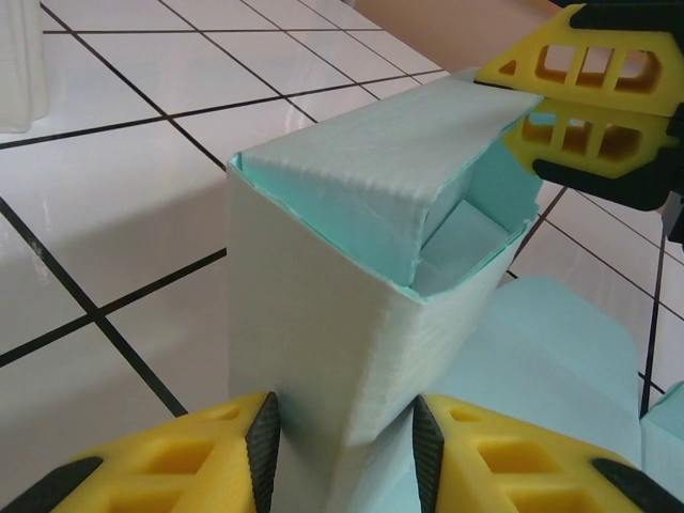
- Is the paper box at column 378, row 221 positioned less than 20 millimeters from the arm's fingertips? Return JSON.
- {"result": false}
